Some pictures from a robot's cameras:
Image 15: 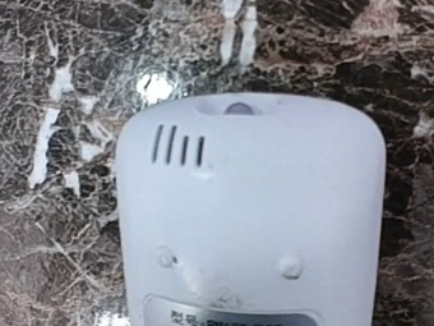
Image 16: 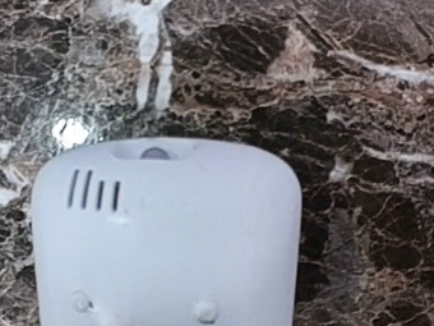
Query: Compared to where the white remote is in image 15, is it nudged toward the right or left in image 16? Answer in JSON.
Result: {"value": "left"}
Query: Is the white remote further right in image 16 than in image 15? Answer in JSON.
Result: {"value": "no"}
